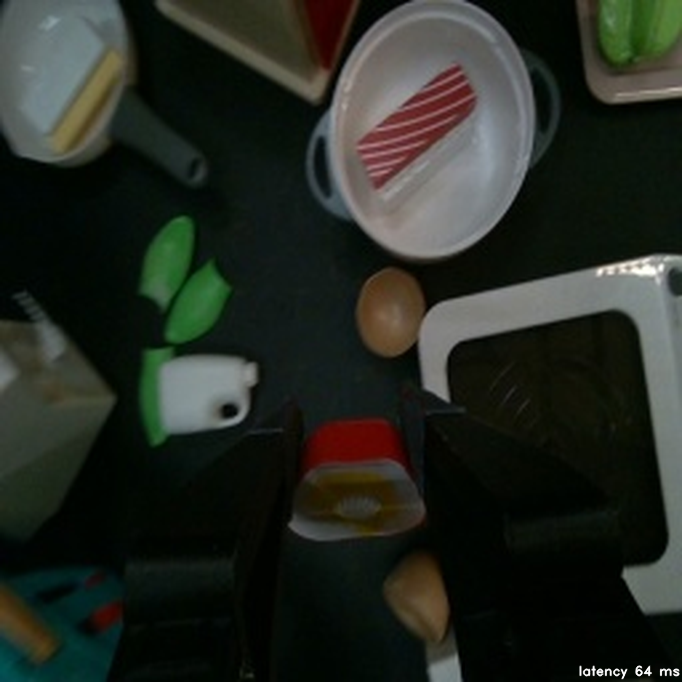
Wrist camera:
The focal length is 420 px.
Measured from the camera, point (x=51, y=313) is 31.9 cm away.
